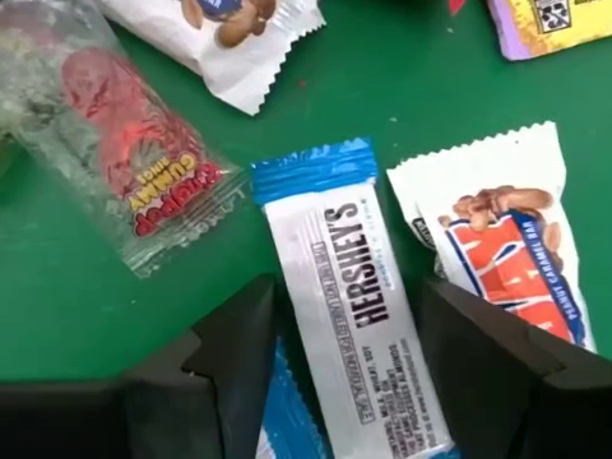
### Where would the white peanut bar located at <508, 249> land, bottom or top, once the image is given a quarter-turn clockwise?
bottom

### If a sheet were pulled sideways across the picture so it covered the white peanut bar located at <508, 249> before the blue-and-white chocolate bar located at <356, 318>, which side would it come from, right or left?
right

